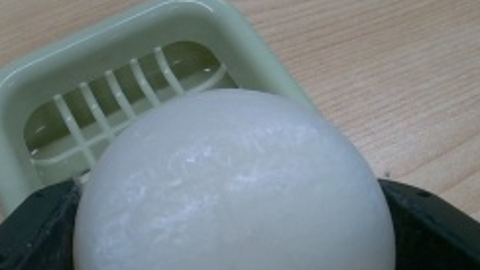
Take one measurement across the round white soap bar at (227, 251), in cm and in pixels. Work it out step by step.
True size ≈ 5.9 cm
Edge pixels: (75, 251), (392, 251)
Size in pixels = 392 − 75 = 317 px
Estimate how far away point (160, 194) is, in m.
0.074
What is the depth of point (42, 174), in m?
0.139
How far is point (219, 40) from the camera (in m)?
0.131
